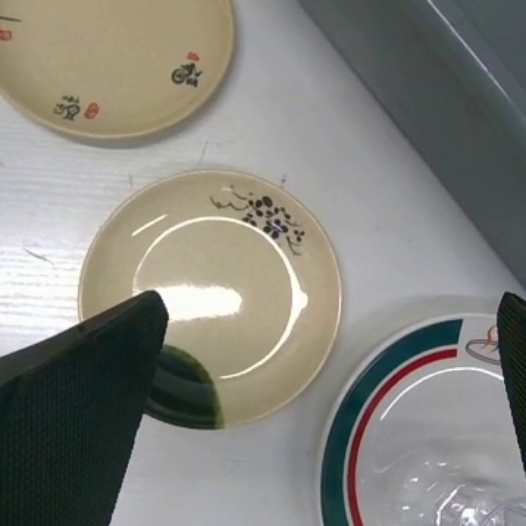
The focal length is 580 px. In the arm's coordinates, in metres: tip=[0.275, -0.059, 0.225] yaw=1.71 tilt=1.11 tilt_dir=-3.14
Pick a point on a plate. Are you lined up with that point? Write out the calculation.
Plate: pixel (102, 15)
Where the gripper would land, going straight down: (250, 333)
Gap right in the picture ≈ -0.101 m
Gap up in the picture ≈ 0.193 m
Picture right, in the arm's axes = (cos(yaw), sin(yaw)) = (cos(1.71), sin(1.71)) = (-0.139, 0.990)
Picture up, in the arm's axes = (-sin(yaw), cos(yaw)) = (-0.990, -0.139)
Move = gap right × picture right + gap up × picture up = -0.101 × (-0.139, 0.990) + 0.193 × (-0.990, -0.139) = (-0.177, -0.127) m
Target = tip + move = (0.275, -0.059) + (-0.177, -0.127) = (0.098, -0.186) m
Length of the move = √((-0.177)² + (-0.127)²) = 0.218 m
Lined up (within 0.02 m)? 0.218 ≥ 0.02, so no
